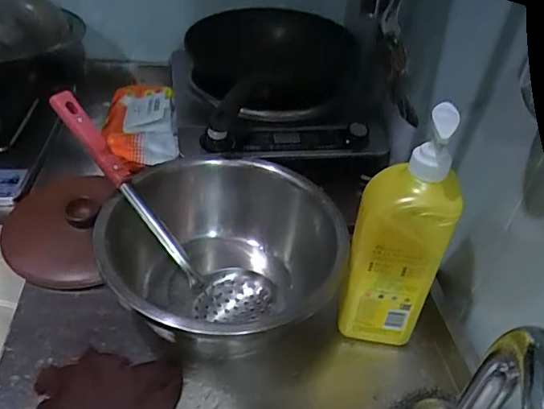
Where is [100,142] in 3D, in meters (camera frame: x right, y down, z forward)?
(-0.192, -0.069, 0.531)

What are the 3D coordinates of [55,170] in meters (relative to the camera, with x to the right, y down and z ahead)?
(-0.325, -0.051, 0.712)

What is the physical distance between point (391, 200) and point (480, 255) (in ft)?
0.515

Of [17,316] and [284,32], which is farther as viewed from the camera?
[284,32]

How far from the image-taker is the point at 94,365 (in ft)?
1.559

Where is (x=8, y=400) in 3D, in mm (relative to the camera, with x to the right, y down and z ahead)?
(-254, 189, 457)

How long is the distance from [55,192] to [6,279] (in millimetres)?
175

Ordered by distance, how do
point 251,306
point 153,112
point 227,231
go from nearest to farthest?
point 251,306 < point 227,231 < point 153,112

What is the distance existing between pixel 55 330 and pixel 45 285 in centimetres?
6.9

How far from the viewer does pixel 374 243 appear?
1.524ft

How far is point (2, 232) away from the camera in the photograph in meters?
0.607

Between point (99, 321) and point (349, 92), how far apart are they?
20.34 inches

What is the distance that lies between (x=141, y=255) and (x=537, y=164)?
428mm

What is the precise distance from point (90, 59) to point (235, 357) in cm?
71.2

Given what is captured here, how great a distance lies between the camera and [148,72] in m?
1.110

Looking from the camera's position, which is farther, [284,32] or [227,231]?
[284,32]

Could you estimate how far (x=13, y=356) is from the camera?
0.486 metres

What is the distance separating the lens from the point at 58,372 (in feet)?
1.559

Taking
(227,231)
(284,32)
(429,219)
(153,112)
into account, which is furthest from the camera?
(284,32)

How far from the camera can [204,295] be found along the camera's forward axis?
57.1 cm

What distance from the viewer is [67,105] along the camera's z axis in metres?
0.527

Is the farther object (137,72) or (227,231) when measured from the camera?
(137,72)

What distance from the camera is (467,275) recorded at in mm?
556
